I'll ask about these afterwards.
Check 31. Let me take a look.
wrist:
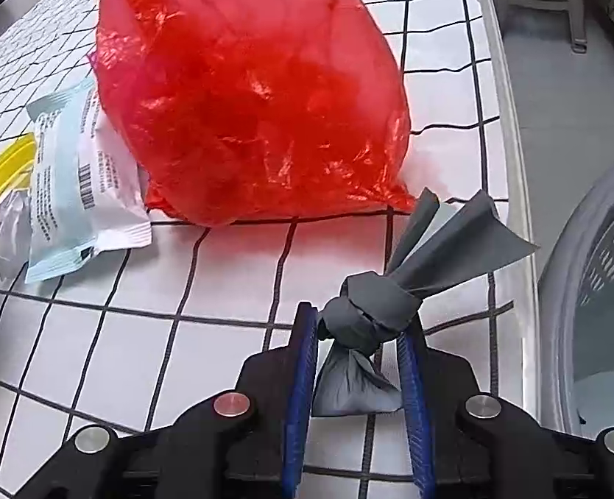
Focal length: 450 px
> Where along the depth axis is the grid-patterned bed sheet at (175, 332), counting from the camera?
~16.6 cm
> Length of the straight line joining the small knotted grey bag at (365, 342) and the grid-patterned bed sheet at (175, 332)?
~8.8 cm
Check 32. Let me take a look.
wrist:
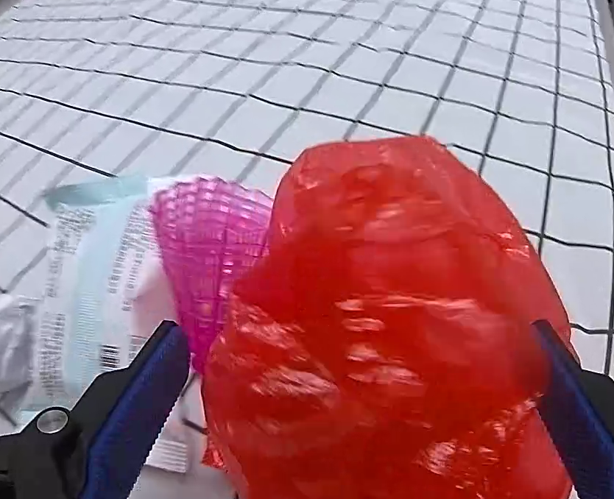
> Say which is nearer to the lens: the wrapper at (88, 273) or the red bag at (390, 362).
The red bag
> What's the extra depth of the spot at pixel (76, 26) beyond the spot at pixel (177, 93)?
~12.3 cm
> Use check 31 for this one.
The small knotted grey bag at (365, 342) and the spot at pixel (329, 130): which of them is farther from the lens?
The spot at pixel (329, 130)
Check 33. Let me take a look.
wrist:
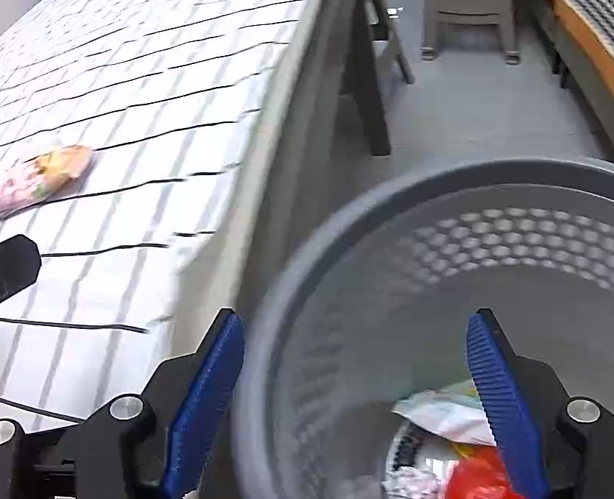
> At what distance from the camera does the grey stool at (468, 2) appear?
~134.5 cm
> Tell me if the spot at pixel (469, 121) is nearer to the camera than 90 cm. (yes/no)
No
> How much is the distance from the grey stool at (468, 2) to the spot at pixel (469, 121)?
~48.3 cm
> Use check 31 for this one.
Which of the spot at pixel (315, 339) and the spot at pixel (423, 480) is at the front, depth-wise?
The spot at pixel (423, 480)
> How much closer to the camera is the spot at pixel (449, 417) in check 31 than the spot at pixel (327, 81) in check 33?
31.3 cm
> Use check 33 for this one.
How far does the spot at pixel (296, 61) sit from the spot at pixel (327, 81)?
~8.5 cm
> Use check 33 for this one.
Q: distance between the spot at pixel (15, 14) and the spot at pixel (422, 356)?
~227.4 cm
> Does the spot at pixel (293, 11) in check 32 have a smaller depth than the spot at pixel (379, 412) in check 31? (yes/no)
No
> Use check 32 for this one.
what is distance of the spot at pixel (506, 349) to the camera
~8.6 cm
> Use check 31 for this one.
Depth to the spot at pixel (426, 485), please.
~6.5 cm
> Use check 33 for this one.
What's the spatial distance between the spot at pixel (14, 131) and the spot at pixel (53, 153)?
~16.2 cm
